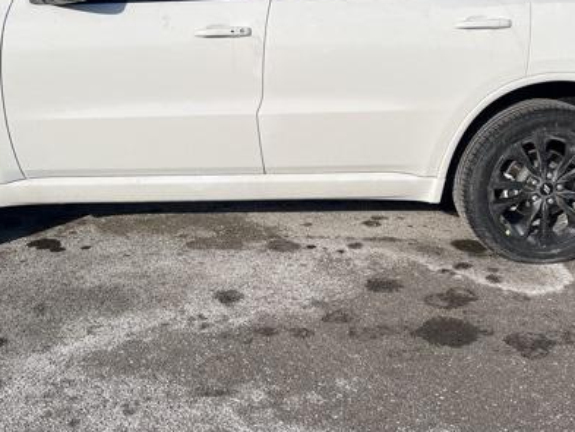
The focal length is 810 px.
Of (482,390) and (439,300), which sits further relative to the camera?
(439,300)

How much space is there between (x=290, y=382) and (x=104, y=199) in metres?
1.47

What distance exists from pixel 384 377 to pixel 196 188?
4.63 ft

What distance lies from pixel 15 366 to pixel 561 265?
2765 millimetres

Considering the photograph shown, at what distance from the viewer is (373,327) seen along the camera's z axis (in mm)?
3634

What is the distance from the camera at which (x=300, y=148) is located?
4055 millimetres

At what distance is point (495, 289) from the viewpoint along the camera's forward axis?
4.04 meters

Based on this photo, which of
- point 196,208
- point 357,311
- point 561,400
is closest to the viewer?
point 561,400

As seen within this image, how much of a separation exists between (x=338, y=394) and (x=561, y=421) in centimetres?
79

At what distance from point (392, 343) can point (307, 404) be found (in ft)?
1.96

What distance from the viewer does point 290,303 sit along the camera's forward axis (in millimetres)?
3826

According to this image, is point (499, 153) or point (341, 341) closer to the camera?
point (341, 341)

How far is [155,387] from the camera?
10.3 ft

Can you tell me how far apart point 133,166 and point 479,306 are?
178cm

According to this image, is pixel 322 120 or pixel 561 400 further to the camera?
pixel 322 120

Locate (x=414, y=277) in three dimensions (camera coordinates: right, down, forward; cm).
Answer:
(64, 30, 415)

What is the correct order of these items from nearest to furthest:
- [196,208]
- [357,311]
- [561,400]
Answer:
[561,400] → [357,311] → [196,208]

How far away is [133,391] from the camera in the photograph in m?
3.11

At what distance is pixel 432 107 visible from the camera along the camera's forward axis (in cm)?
402

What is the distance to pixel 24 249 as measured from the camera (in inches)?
173

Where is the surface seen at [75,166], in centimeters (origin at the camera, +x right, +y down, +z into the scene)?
(-106, -25, 400)

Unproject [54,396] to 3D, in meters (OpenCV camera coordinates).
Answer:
(-0.87, 0.67, 3.07)

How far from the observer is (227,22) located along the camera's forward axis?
3.79 m
